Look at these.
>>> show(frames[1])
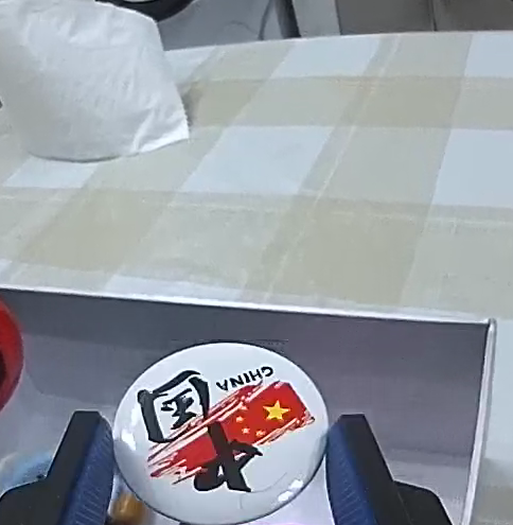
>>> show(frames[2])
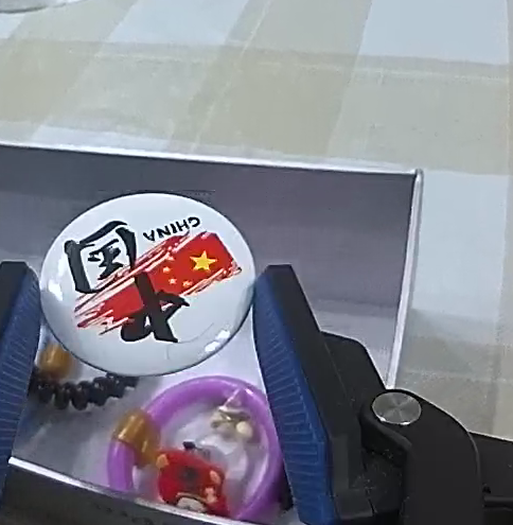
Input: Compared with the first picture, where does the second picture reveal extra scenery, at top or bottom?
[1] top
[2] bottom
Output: 2
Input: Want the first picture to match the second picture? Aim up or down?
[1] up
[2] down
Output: 2
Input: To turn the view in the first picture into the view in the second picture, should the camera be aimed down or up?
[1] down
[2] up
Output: 1
